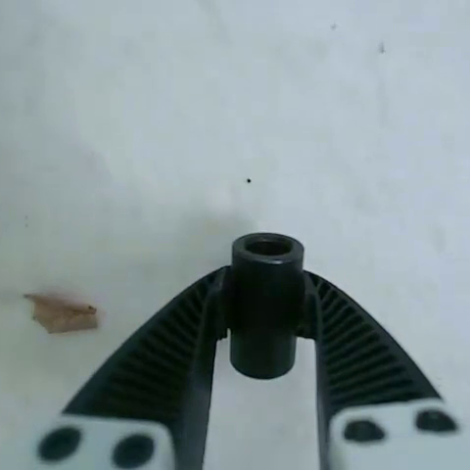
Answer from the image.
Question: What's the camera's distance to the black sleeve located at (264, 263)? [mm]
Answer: 117

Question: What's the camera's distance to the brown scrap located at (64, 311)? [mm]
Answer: 158

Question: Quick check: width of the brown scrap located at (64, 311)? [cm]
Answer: 1.3

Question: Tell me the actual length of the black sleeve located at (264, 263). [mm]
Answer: 43

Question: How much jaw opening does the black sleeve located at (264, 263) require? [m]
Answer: 0.022

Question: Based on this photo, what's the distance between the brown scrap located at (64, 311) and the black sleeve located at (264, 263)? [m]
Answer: 0.087

